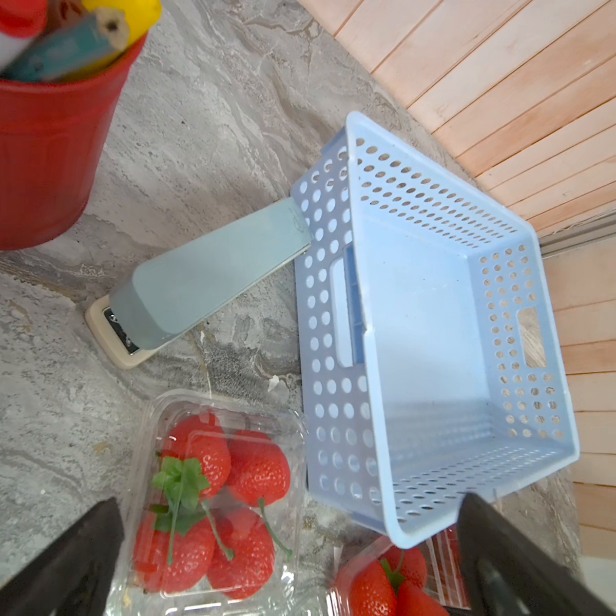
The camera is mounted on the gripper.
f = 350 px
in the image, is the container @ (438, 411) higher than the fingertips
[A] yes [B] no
A
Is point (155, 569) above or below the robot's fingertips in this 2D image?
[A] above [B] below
B
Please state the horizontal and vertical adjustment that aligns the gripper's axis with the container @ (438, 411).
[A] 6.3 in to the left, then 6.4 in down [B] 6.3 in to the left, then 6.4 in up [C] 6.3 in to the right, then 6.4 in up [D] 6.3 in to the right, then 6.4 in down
D
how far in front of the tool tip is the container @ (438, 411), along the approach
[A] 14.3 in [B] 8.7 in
B
